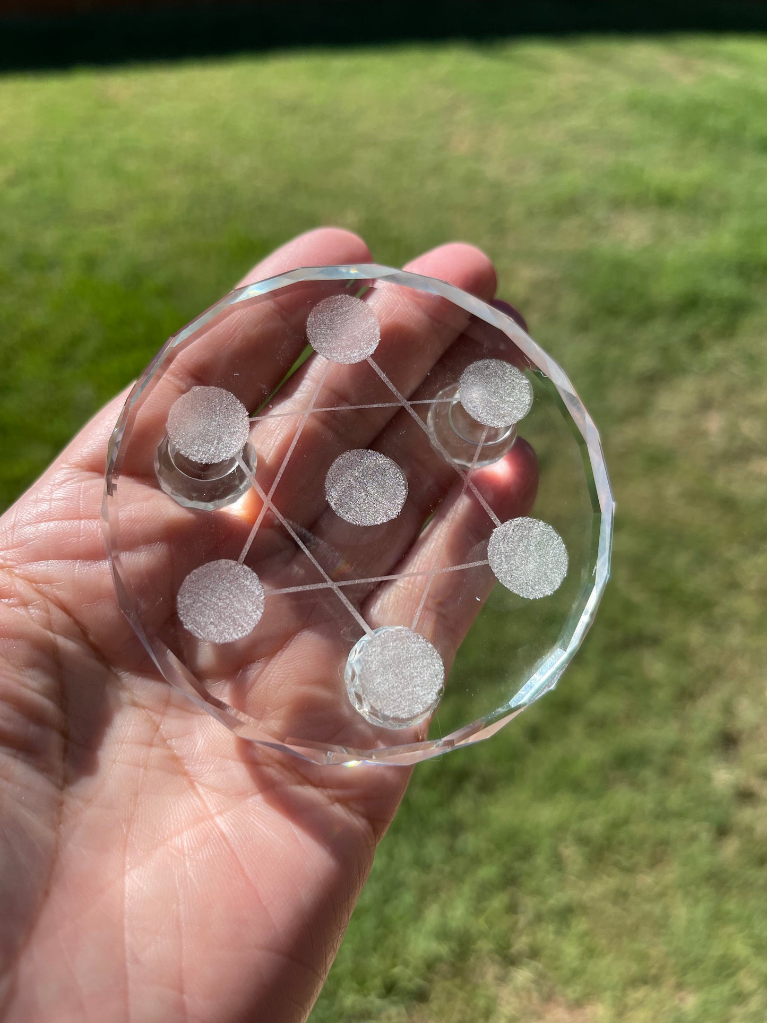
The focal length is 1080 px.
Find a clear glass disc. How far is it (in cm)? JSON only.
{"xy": [357, 515], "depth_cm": 20.7}
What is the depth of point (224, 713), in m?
0.182
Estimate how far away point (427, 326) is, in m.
0.215
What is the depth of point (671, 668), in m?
0.271
